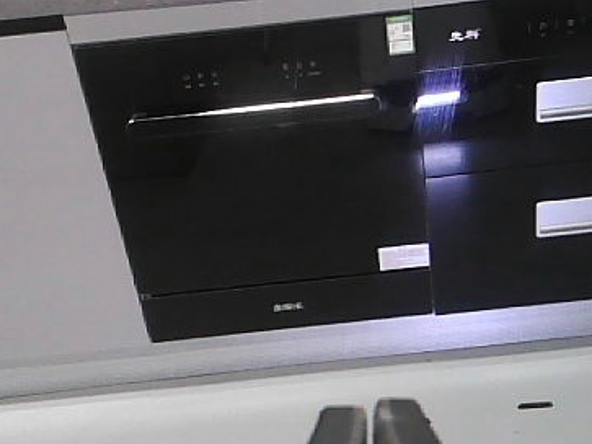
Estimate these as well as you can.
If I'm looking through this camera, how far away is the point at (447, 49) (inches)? 54.8in
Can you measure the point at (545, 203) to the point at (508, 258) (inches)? 5.3in
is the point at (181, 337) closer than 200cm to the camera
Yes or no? Yes
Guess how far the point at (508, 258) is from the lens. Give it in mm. 1568mm
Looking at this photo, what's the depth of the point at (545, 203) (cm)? 151.1cm
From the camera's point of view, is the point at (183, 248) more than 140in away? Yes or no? No
